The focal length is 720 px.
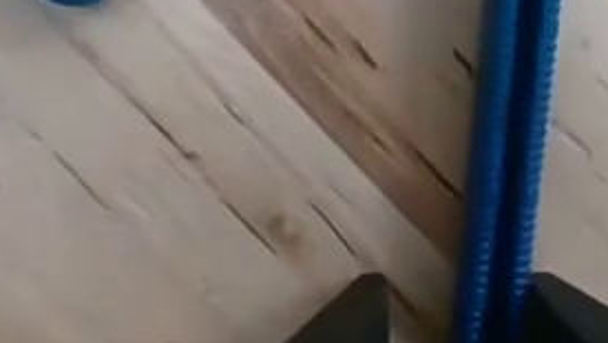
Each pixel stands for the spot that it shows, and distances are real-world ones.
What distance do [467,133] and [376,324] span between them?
0.025 metres

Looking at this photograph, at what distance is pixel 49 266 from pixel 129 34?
3.0cm

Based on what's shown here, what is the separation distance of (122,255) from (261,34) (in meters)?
0.032

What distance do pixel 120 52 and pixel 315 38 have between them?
0.073 ft

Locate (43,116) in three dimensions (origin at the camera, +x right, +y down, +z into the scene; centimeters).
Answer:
(-3.0, -0.6, 8.8)

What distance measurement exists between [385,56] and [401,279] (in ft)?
0.092

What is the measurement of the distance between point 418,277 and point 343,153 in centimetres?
1.9

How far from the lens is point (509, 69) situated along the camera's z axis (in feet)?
0.268

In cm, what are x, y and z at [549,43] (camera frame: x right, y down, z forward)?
(2.9, -1.5, 8.1)

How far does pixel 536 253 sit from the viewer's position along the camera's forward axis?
0.291 ft

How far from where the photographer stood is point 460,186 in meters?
0.088

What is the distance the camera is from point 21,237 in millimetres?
91

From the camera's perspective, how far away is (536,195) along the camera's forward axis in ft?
0.279

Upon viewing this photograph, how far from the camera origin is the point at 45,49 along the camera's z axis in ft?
0.283

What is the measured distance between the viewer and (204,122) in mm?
87

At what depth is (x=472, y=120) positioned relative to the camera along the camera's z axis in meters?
0.085

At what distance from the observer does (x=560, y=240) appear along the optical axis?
8.8 centimetres

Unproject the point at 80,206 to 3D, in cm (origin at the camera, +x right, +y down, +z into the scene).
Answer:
(-2.6, 0.4, 9.0)
